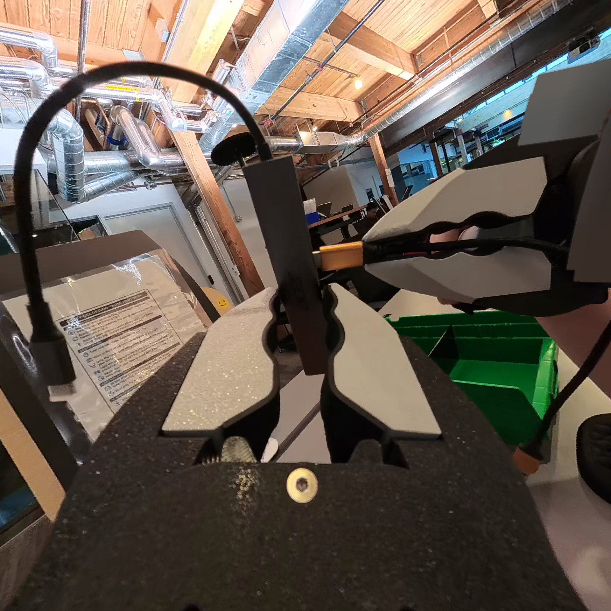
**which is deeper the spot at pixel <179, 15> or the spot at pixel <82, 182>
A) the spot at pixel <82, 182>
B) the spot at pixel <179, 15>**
A

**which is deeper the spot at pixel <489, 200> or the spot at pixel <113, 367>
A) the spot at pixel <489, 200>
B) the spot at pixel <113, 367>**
B

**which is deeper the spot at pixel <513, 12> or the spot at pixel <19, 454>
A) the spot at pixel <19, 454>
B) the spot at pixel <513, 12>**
B

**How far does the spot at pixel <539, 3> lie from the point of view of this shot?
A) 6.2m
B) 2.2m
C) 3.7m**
C

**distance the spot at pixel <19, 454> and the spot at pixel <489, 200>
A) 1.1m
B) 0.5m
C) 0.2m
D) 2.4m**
B

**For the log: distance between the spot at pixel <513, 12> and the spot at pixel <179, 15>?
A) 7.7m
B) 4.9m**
B

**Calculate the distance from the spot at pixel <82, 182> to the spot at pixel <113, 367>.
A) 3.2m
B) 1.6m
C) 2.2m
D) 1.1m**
A

